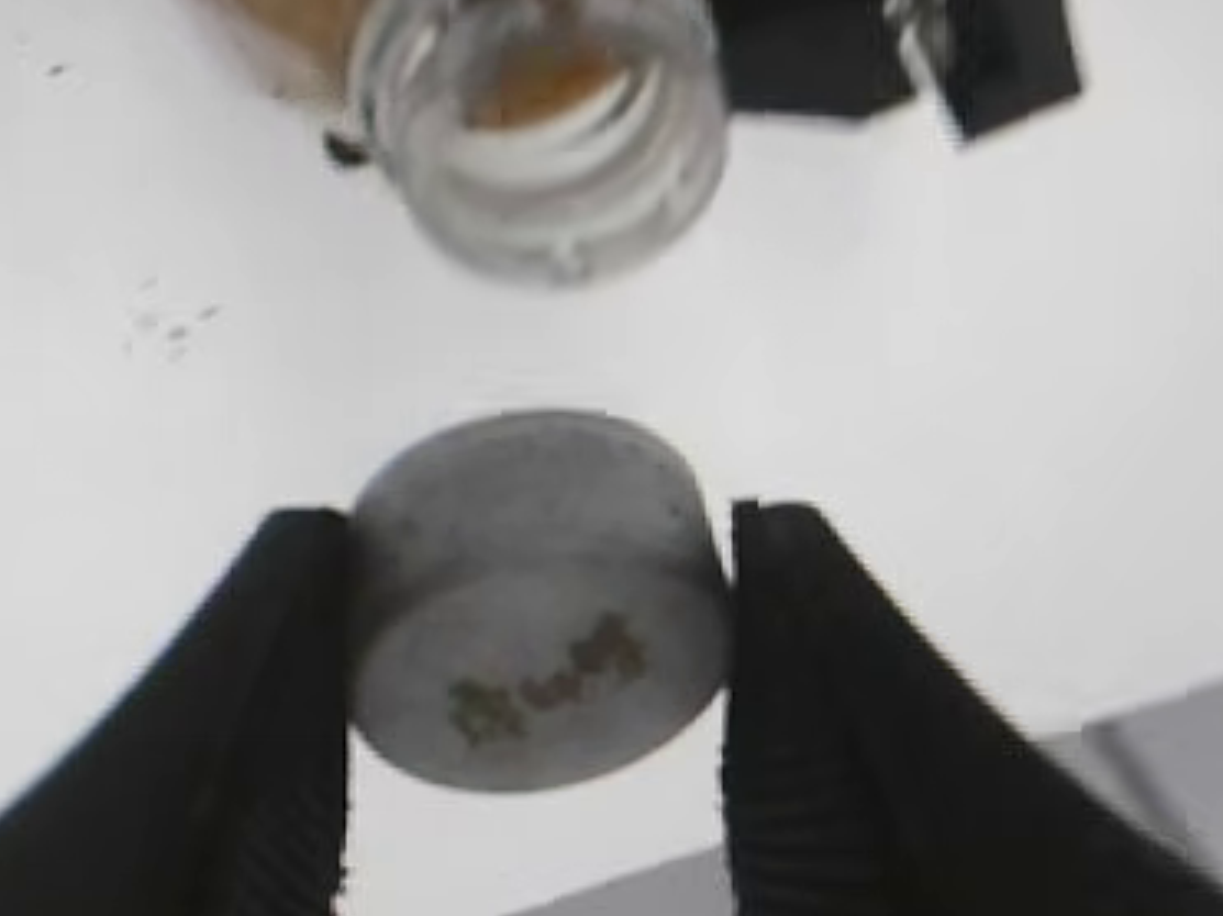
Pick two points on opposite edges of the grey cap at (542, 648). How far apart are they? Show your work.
Actual span ≈ 2.9 cm
Endpoints: (542, 410), (542, 789)
Span in the image = 789 - 410 = 379 px
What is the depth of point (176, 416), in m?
0.398
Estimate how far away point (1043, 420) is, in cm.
46.3
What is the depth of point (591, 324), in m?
0.408
